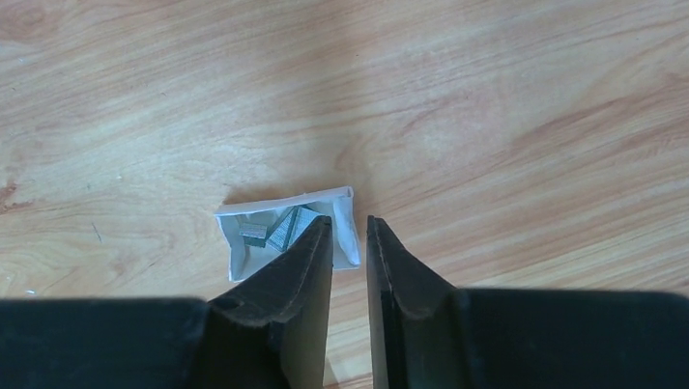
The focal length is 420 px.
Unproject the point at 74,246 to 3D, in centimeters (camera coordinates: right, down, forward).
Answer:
(-11.7, 2.3, 18.1)

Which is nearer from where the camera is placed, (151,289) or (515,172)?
(515,172)

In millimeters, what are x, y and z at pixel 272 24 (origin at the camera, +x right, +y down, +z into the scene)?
(-26, -62, 148)

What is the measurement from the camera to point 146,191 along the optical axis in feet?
0.563

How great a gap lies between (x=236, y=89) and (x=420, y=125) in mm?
72

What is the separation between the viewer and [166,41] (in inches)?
5.92

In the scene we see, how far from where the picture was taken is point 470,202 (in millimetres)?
172

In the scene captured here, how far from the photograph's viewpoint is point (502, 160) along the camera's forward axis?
166 millimetres

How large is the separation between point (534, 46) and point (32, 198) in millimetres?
210

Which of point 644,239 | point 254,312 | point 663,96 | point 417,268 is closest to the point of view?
point 254,312

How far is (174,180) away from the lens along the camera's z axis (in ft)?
0.558

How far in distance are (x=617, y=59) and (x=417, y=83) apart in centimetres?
7.5

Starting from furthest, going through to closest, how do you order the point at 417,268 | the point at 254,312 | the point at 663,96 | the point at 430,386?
the point at 663,96 → the point at 417,268 → the point at 254,312 → the point at 430,386

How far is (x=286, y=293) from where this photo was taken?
0.266ft

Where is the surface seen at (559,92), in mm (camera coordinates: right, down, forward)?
(82, -39, 156)

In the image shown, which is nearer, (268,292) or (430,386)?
(430,386)

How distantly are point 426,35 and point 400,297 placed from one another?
107mm

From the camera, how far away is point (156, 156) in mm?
166

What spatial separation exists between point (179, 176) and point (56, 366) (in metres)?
0.146

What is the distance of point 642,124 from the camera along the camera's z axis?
0.524 feet

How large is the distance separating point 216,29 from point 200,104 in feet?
0.095

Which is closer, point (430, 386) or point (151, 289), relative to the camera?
point (430, 386)

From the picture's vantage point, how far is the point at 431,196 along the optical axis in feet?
0.562
